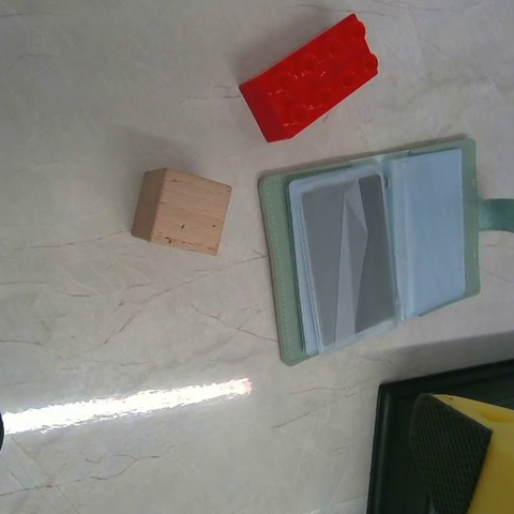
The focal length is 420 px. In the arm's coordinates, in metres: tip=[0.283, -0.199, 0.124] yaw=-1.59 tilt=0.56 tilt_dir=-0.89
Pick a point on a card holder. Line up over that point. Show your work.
Card holder: pixel (375, 252)
Where the gripper would land: (101, 314)
Error right in the picture ≈ 0.152 m
Error up in the picture ≈ 0.022 m
Picture right, in the arm's axes = (cos(yaw), sin(yaw)) = (cos(-1.59), sin(-1.59)) = (-0.019, -1.000)
Picture up, in the arm's axes = (-sin(yaw), cos(yaw)) = (1.000, -0.019)
Move = error right × picture right + error up × picture up = 0.152 × (-0.019, -1.000) + 0.022 × (1.000, -0.019) = (0.019, -0.152) m
New position = tip + move = (0.283, -0.199) + (0.019, -0.152) = (0.302, -0.351) m
Length of the move = √(0.019² + (-0.152)²) = 0.153 m
Lined up before moving (within 0.02 m)? 0.153 ≥ 0.02, so no
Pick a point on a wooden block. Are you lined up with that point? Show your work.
Wooden block: pixel (180, 210)
Where the gripper would land: (101, 314)
Error right in the picture ≈ 0.025 m
Error up in the picture ≈ 0.046 m
Picture right, in the arm's axes = (cos(yaw), sin(yaw)) = (cos(-1.59), sin(-1.59)) = (-0.019, -1.000)
Picture up, in the arm's axes = (-sin(yaw), cos(yaw)) = (1.000, -0.019)
Move = error right × picture right + error up × picture up = 0.025 × (-0.019, -1.000) + 0.046 × (1.000, -0.019) = (0.046, -0.026) m
New position = tip + move = (0.283, -0.199) + (0.046, -0.026) = (0.329, -0.225) m
Length of the move = √(0.046² + (-0.026)²) = 0.053 m
Lined up (within 0.02 m)? 0.053 ≥ 0.02, so no
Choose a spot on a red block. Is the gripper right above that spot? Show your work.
Red block: pixel (311, 77)
Where the gripper would land: (101, 314)
Error right in the picture ≈ 0.094 m
Error up in the picture ≈ 0.107 m
Picture right, in the arm's axes = (cos(yaw), sin(yaw)) = (cos(-1.59), sin(-1.59)) = (-0.019, -1.000)
Picture up, in the arm's axes = (-sin(yaw), cos(yaw)) = (1.000, -0.019)
Move = error right × picture right + error up × picture up = 0.094 × (-0.019, -1.000) + 0.107 × (1.000, -0.019) = (0.105, -0.096) m
New position = tip + move = (0.283, -0.199) + (0.105, -0.096) = (0.388, -0.295) m
Length of the move = √(0.105² + (-0.096)²) = 0.142 m
Lined up (within 0.02 m)? 0.142 ≥ 0.02, so no
